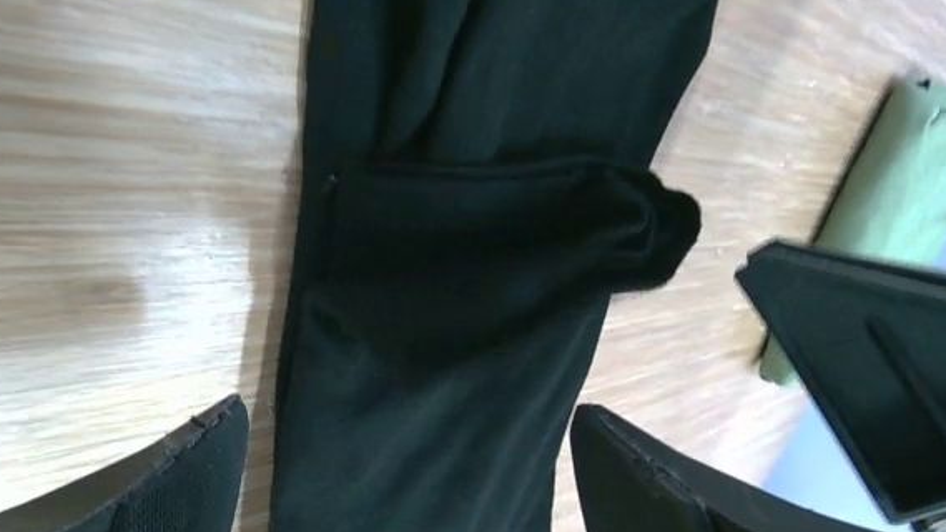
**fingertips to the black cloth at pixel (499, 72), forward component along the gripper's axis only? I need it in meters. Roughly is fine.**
Roughly 0.09 m.

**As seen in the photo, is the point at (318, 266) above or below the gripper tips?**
In the photo, the point at (318, 266) is above the gripper tips.

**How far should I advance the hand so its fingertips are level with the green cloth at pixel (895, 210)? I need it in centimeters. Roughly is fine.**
24 cm ahead.

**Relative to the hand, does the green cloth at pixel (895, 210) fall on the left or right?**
Confirmed: right.

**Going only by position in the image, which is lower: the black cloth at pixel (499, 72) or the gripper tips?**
The gripper tips are lower in the image.

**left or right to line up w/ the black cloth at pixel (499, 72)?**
Easy: right.

